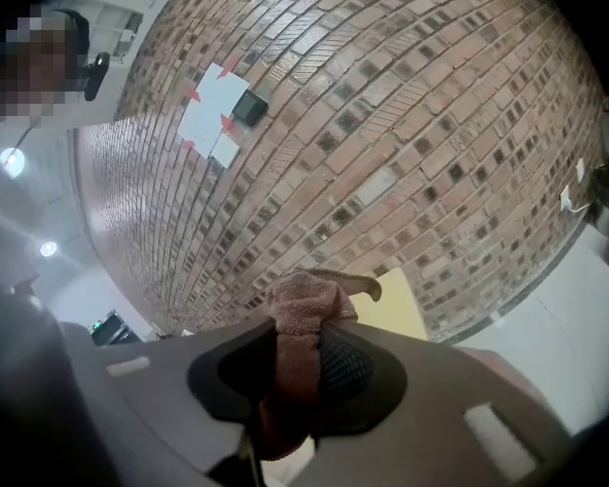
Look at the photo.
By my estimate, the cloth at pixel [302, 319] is 3.3 inches from the camera.
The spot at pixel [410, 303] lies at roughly 13.5 inches from the camera.
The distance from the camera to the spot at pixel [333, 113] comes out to 13.0 inches.
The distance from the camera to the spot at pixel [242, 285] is 29.0 inches.
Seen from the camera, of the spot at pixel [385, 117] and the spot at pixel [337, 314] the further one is the spot at pixel [385, 117].
